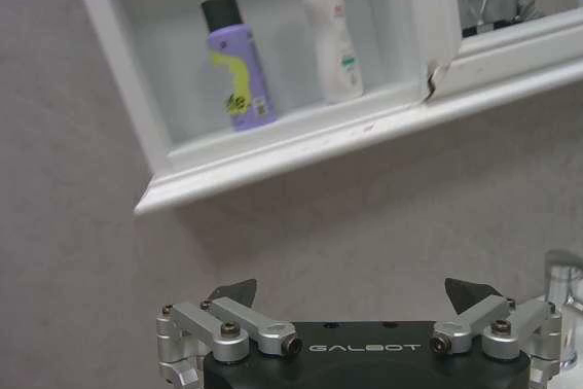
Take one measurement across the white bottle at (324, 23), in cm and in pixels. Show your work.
Physical size ≈ 3.5 cm
Opposite edges: (311, 27), (345, 19)
Size in the image = √((345 - 311)² + (27 - 19)²) = 35 px
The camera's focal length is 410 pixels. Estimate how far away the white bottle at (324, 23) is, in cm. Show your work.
Depth = focal length · physical size / size in the image = 410 · 3.5 / 35 = 41.0 cm
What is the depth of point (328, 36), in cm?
39.9
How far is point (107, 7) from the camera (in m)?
0.327
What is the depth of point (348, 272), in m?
0.561
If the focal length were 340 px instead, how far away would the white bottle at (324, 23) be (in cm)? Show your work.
Depth = focal length · physical size / size in the image = 340 · 3.5 / 35 = 34.0 cm
